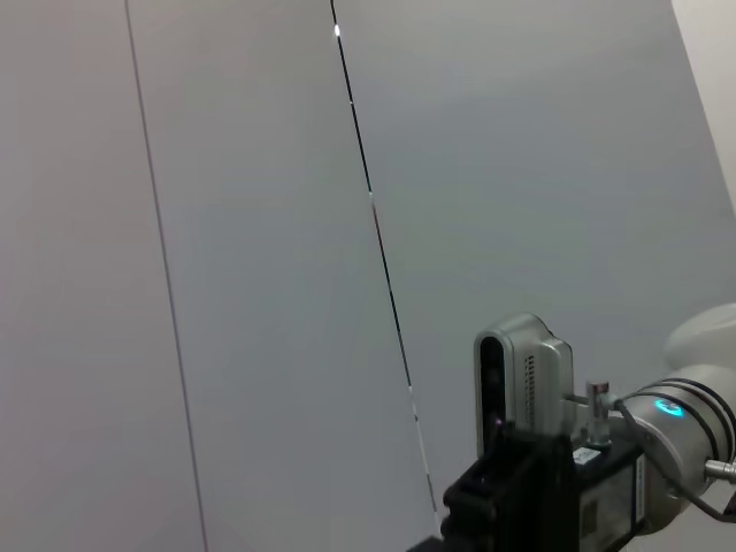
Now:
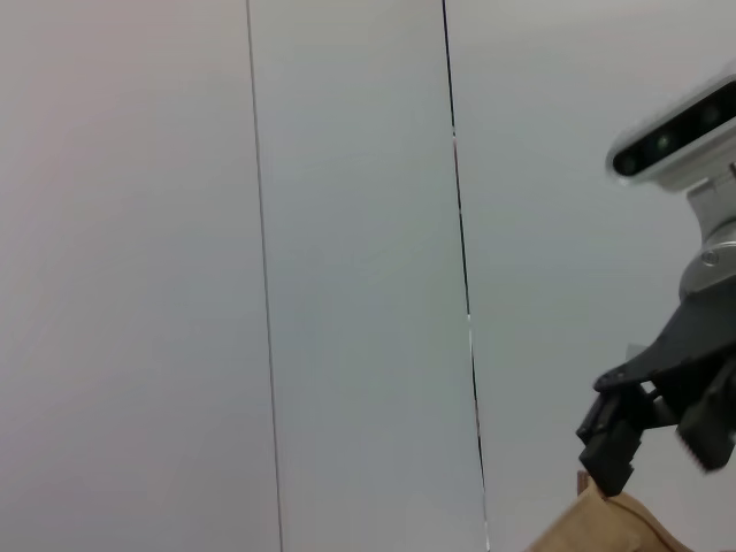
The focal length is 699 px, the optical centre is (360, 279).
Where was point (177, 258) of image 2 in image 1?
[80, 366]
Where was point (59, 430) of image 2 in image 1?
out of view
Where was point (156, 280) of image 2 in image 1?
[58, 392]
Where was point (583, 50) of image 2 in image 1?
[483, 118]
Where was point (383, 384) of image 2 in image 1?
[324, 470]
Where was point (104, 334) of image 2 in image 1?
[0, 458]
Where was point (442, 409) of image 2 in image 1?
[392, 488]
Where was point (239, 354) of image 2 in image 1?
[159, 460]
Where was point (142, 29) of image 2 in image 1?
[26, 139]
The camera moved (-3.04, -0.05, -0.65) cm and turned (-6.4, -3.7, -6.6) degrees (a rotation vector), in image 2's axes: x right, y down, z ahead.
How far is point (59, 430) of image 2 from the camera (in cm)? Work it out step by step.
Same point in image 1: out of view, so can't triangulate
Depth by eye: about 40.6 cm
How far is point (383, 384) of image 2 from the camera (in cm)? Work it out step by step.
Same point in image 1: (324, 470)
Lens distortion: small
Corrected for the turn = (324, 470) rotated by (6.4, 3.7, 6.6) degrees = (353, 385)
Shift in x = 353 - 383 = -30 px
Pixels from centre = 353 - 360 = -7 px
Depth = (focal length * move right - pixels from centre * move ahead) / shift = (699 * (-3.04) - (-7) * (-0.65)) / (-30) = (-2124.96 - 4.55) / (-30) = -2129.51 / (-30) = 71.0 cm
